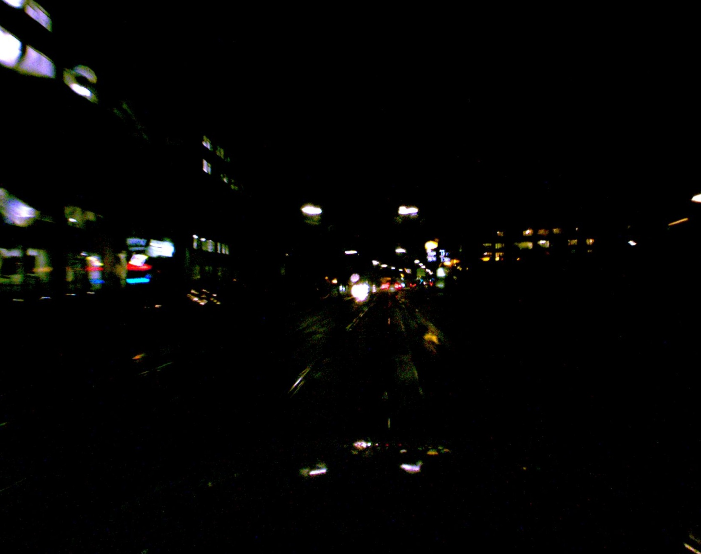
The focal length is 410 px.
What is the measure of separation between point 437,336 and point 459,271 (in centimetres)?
3011

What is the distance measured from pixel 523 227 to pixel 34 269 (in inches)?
1247

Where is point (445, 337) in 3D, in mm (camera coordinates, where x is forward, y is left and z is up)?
(11493, -2841, -1724)

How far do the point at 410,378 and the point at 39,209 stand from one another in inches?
1147

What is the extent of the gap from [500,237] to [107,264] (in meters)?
29.9

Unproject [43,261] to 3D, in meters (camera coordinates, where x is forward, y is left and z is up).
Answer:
(28.31, 19.14, 0.98)

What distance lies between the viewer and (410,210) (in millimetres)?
35238

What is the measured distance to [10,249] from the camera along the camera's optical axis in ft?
83.1

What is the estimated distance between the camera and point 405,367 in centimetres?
752

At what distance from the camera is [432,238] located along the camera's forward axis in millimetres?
59857

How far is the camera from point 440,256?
66292 mm

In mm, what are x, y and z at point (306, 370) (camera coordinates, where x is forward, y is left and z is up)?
(7759, 713, -1720)

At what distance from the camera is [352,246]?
35696 mm

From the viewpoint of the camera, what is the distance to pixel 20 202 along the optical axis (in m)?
26.3

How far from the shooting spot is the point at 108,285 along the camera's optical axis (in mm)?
33335

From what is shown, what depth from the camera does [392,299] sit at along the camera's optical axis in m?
52.9
